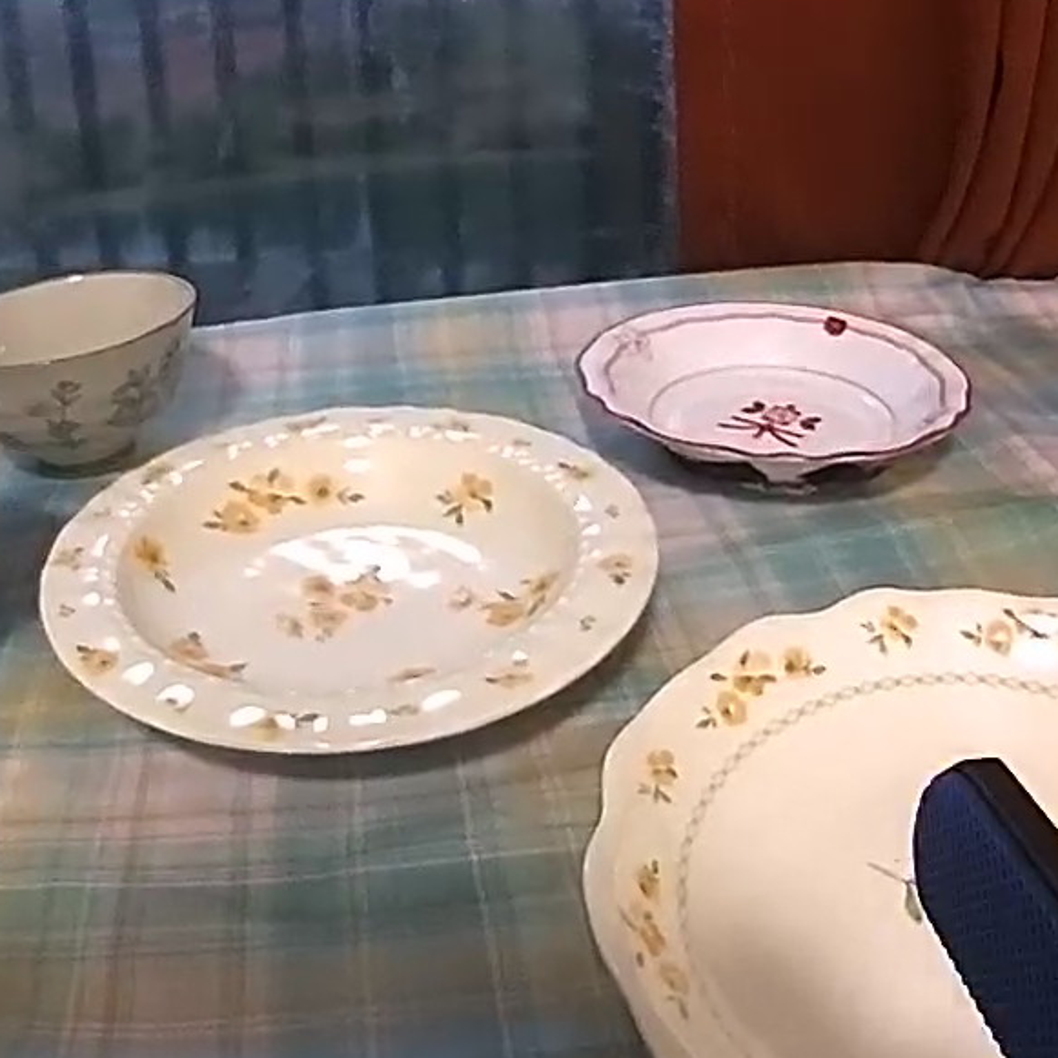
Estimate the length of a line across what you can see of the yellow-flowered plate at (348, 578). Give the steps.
Physical size: about 19.5 cm
Edge pixels: (41, 607), (660, 555)
Size in pixels = sqrt((660 - 41)^2 + (607 - 555)^2) = 621 px
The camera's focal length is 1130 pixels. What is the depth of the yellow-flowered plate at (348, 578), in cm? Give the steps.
Distance from the camera = focal length * physical size / size in pixels = 1130 * 19.5 / 621 = 35.5 cm
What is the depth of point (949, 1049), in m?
0.21
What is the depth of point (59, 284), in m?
0.53
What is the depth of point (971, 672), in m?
0.30
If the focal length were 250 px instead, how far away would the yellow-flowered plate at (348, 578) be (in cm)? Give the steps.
Distance from the camera = focal length * physical size / size in pixels = 250 * 19.5 / 621 = 7.9 cm
